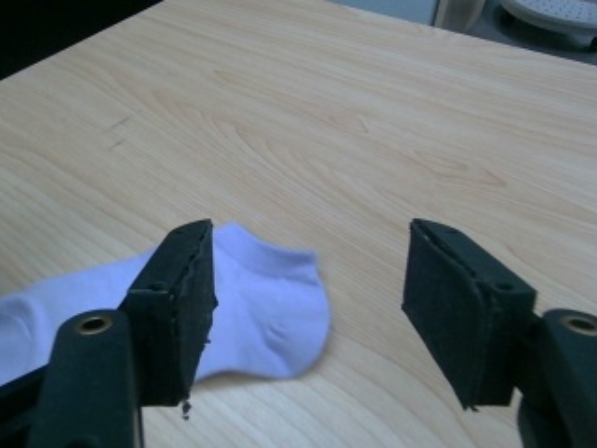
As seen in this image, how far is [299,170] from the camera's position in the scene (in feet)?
0.90

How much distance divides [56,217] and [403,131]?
0.802 feet

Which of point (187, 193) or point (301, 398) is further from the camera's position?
point (187, 193)

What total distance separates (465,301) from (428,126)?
253mm

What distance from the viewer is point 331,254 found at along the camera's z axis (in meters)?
0.23

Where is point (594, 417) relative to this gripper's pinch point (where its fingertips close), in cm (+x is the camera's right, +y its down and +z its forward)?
(3.3, 1.7, -6.1)

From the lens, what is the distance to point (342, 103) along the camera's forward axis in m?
0.33

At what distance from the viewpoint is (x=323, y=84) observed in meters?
0.34

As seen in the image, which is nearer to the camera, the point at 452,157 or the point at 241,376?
the point at 241,376

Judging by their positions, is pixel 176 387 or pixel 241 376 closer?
pixel 176 387

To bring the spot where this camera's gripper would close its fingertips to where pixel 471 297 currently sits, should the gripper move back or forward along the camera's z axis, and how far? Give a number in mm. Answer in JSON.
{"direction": "back", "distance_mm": 38}

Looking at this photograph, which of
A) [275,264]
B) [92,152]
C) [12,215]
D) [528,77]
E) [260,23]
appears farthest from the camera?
[260,23]

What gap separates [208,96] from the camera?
333 millimetres

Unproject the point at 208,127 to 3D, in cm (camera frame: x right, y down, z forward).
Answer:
(-6.9, -7.3, 30.6)

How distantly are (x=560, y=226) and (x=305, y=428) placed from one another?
0.19m

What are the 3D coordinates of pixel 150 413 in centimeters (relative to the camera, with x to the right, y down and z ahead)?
(-6.5, 8.3, 17.4)

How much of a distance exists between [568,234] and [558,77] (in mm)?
179

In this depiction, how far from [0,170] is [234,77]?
7.71 inches

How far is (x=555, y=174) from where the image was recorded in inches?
10.68

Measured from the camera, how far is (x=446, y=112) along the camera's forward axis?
316mm

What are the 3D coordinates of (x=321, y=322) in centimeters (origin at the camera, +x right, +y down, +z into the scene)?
(1.1, 4.6, 19.1)

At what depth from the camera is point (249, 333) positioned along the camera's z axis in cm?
19.2

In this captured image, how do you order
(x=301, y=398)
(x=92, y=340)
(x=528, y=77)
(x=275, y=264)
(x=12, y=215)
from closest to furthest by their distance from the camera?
(x=92, y=340) → (x=301, y=398) → (x=275, y=264) → (x=12, y=215) → (x=528, y=77)

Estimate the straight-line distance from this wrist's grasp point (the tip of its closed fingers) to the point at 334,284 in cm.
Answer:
10.9

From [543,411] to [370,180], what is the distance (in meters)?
0.21

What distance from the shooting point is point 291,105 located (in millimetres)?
324

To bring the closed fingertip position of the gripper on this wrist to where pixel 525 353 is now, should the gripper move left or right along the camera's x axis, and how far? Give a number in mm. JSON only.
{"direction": "right", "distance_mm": 36}
